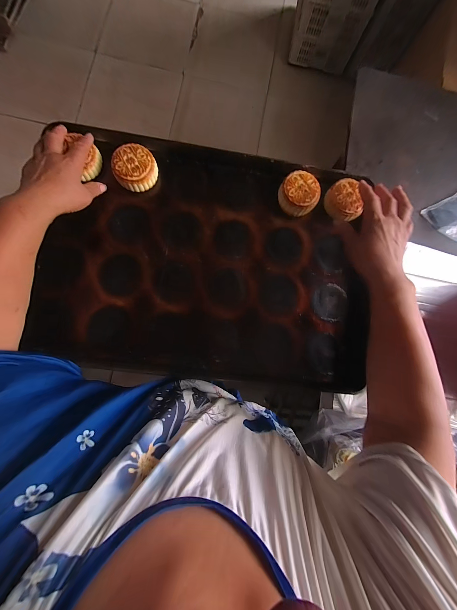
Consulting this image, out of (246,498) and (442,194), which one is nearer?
(246,498)

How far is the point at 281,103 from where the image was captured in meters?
1.636

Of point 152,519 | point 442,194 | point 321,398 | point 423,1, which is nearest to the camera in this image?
point 152,519

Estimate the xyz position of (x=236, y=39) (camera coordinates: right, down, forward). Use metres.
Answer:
(0.063, -2.005, 1.664)

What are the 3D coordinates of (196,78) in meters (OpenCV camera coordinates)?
(-0.231, -1.630, 1.588)

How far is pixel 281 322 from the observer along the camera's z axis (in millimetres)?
396

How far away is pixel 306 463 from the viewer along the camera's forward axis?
11.94 inches

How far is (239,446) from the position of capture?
27.5 centimetres

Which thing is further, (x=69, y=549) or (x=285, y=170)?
(x=285, y=170)

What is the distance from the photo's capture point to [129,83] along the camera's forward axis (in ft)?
4.426

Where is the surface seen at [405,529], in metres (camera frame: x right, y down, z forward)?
(0.151, 0.191, 0.188)

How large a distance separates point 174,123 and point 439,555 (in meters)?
2.027

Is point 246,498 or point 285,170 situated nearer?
point 246,498

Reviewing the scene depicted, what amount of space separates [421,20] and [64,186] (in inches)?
89.97

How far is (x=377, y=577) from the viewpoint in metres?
0.173

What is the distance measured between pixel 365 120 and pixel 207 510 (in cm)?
112.3

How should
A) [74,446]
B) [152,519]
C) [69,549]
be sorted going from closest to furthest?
[69,549]
[152,519]
[74,446]

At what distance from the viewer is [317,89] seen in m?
1.668

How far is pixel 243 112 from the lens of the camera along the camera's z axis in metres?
1.598

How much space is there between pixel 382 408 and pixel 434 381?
7.0 cm

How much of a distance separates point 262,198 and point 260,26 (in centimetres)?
236.2

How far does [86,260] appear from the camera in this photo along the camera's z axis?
1.258ft

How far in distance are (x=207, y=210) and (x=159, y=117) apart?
154.8 cm
